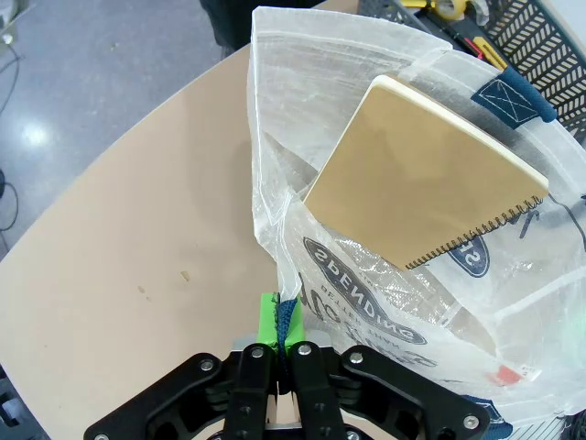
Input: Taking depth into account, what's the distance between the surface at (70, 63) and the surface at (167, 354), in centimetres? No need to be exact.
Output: 180
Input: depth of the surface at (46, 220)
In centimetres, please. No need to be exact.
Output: 36
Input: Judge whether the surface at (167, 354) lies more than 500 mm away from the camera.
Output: No.
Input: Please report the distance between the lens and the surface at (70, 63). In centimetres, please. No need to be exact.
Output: 131
